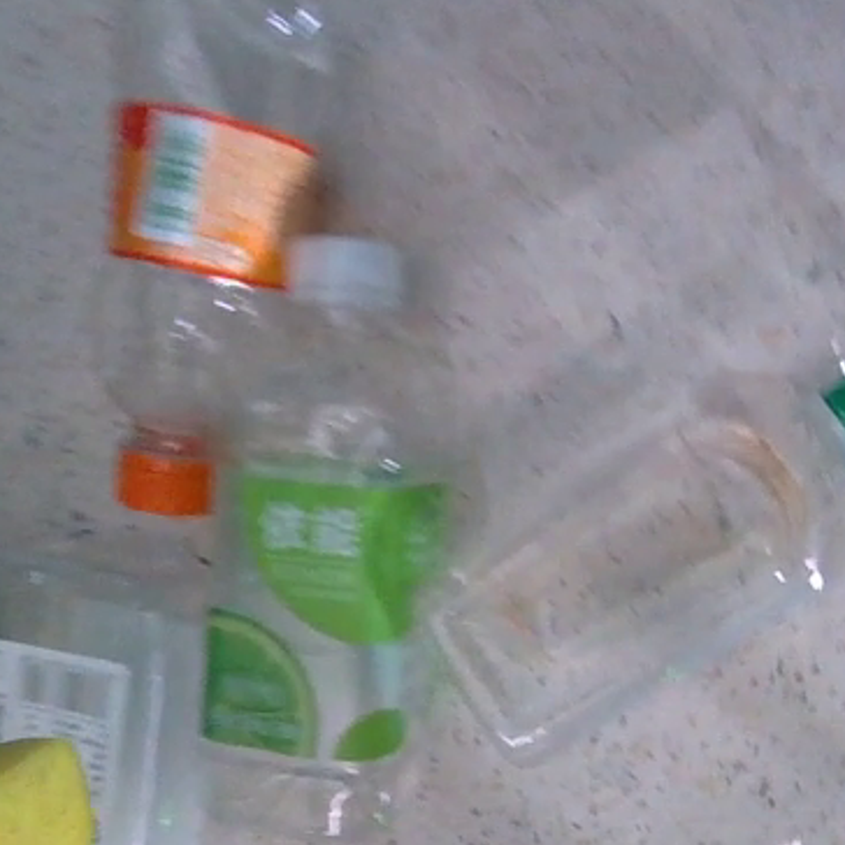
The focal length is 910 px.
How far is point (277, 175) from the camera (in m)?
0.243
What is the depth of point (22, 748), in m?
0.085
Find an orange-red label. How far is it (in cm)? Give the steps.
Position in the image: (217, 191)
Edges: (116, 173), (313, 216)
Apparent span = √((313 - 116)² + (216 - 173)²) = 202 px
Real span ≈ 5.2 cm
Distance = focal length · real span / apparent span = 910 · 5.2 / 202 = 23.4 cm
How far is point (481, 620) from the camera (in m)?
0.282
